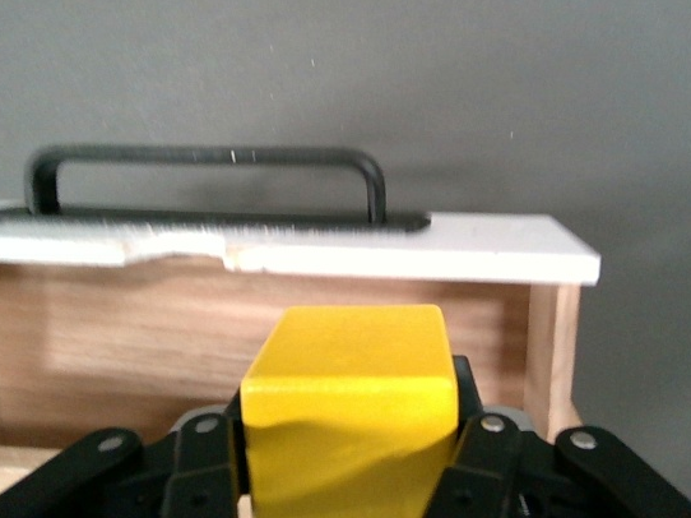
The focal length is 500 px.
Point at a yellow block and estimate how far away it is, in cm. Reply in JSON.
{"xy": [348, 391], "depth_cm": 10.9}
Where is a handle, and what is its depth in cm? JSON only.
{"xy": [42, 167], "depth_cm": 21.8}
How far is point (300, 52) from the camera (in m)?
0.352
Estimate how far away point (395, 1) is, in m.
0.342
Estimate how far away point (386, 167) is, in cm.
36.4
